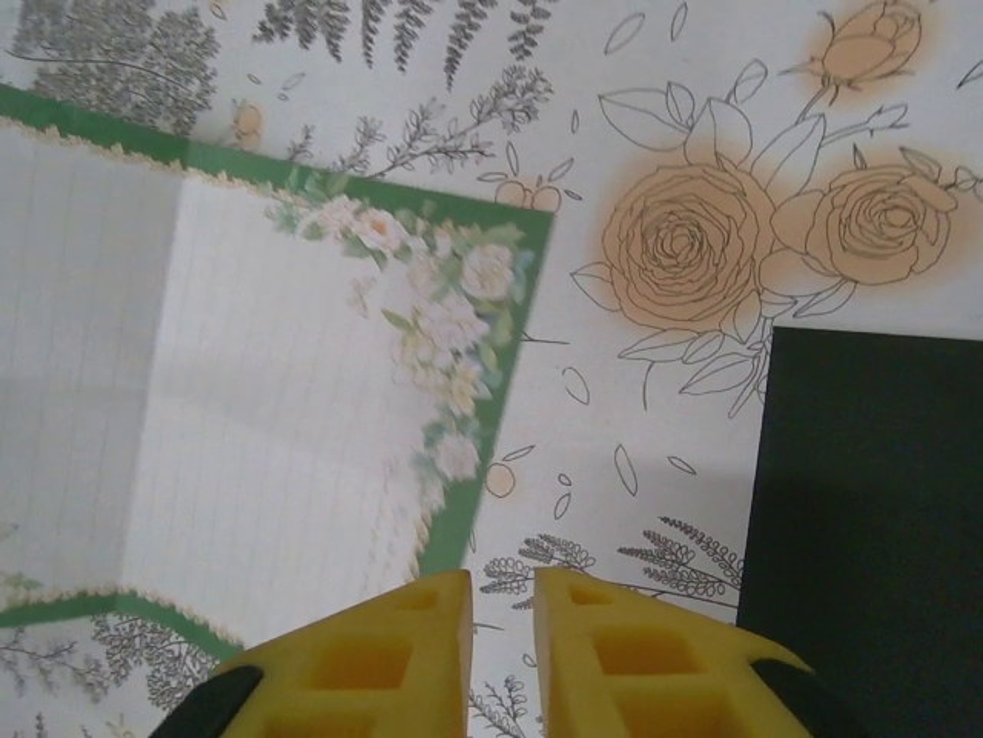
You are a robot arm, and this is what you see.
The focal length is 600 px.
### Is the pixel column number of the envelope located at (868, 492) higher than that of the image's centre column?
yes

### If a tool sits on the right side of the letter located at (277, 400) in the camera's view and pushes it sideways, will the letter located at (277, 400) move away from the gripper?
yes

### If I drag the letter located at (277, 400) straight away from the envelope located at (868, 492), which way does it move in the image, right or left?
left

